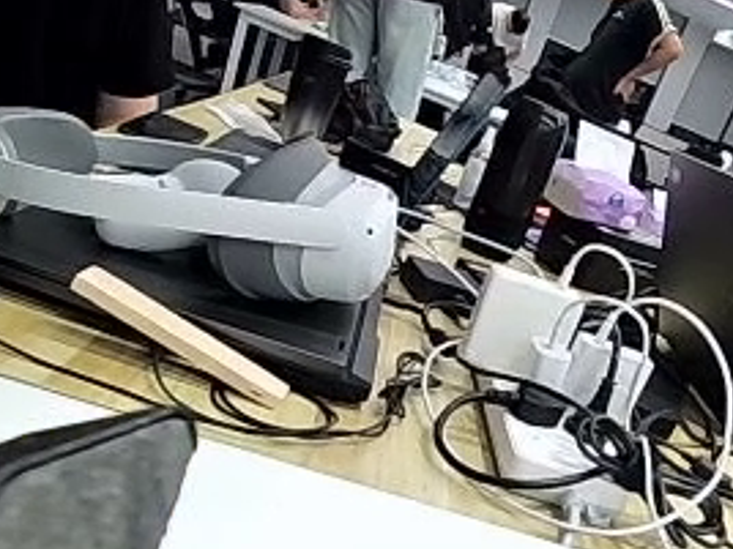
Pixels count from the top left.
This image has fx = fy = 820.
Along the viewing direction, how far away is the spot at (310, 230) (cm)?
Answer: approximately 55.4 cm
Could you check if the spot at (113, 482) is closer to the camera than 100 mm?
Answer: yes
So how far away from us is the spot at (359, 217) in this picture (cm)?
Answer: approximately 57.2 cm
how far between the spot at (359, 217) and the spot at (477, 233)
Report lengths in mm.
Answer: approximately 594 mm
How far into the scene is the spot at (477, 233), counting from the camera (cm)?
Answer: approximately 114.5 cm
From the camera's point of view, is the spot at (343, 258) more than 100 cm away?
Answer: no
